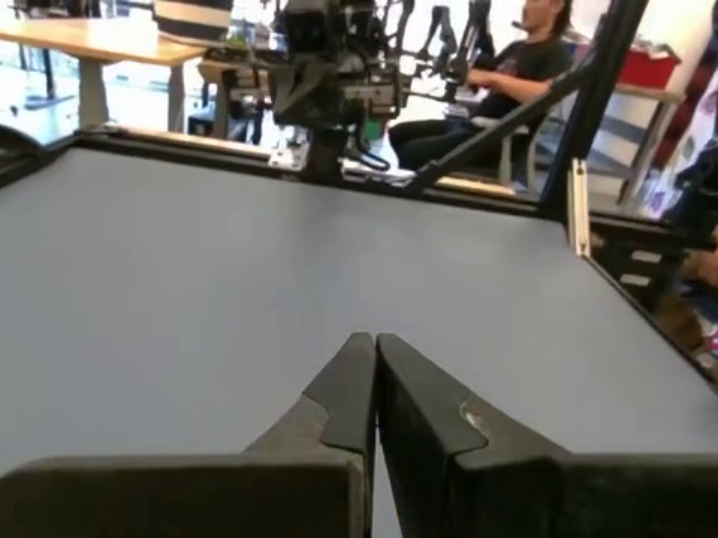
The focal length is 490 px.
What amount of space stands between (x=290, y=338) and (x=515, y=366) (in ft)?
0.615

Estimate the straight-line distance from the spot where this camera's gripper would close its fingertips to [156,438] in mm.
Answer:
221

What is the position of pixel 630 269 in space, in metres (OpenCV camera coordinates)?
(0.390, 0.001, 0.719)

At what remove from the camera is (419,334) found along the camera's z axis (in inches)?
16.93

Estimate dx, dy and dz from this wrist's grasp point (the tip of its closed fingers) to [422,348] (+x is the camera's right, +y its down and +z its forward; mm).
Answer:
(49, 47, 299)

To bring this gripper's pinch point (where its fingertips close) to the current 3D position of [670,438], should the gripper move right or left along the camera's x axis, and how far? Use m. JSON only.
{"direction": "right", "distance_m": 0.224}

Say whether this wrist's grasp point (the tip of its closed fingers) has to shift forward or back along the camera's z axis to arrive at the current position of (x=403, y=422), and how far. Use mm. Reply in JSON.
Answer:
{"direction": "back", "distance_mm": 29}

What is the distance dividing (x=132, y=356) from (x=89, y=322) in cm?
5.6

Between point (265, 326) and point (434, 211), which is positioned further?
point (434, 211)

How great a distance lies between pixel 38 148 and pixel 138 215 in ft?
0.670

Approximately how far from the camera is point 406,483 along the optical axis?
80 millimetres

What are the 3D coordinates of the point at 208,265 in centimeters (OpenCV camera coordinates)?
(-14.8, -0.4, 46.8)

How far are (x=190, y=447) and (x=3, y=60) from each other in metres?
3.647

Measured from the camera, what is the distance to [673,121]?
2.731m

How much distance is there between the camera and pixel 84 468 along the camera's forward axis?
0.034 meters

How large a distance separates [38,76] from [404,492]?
3.720m

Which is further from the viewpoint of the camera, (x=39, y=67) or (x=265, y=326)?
(x=39, y=67)

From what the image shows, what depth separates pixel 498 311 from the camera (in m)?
0.490

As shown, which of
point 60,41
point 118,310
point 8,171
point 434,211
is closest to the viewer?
point 118,310

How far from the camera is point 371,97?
49.6cm

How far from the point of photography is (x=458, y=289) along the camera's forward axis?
0.519 meters

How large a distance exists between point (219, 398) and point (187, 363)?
42 mm

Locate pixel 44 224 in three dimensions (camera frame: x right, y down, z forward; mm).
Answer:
(-329, -46, 483)

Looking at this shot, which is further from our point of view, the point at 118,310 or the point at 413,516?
the point at 118,310

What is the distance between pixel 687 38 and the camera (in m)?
2.785

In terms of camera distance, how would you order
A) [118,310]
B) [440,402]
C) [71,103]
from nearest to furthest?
[440,402] < [118,310] < [71,103]

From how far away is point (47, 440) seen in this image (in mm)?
259
